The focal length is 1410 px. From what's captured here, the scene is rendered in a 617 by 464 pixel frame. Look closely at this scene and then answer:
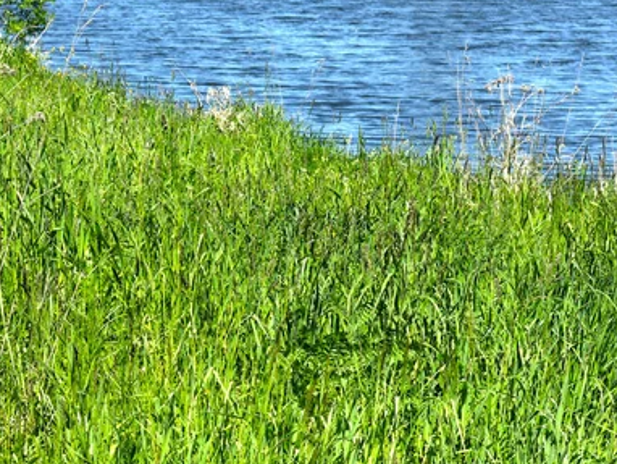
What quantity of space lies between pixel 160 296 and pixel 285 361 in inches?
27.2

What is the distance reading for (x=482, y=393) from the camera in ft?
13.4

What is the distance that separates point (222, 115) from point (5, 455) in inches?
199

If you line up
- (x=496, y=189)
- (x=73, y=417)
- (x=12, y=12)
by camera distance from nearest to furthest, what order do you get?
(x=73, y=417)
(x=496, y=189)
(x=12, y=12)

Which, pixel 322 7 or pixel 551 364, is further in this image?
pixel 322 7

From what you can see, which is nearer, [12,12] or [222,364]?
[222,364]

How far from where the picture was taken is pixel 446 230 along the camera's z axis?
5.76 meters

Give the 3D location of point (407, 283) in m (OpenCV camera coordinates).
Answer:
(0.35, 0.18, 4.93)

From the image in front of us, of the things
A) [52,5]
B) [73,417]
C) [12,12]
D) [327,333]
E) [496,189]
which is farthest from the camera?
[52,5]

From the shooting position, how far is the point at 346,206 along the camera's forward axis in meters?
6.04

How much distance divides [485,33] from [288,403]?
1540cm

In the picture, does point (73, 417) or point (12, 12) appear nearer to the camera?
point (73, 417)

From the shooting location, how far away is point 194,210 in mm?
5677

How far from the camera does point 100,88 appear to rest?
9.73m

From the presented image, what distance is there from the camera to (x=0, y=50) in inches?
387

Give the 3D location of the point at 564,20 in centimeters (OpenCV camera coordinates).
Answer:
(372, -308, 2050)

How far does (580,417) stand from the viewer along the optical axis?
13.5 feet

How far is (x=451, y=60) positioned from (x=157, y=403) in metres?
12.7

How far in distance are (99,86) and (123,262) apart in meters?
5.11

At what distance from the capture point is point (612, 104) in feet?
43.9

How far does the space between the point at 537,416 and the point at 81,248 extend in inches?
74.2

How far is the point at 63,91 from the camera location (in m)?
9.21

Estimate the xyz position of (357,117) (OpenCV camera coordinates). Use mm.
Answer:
(438, -1020, 12504)
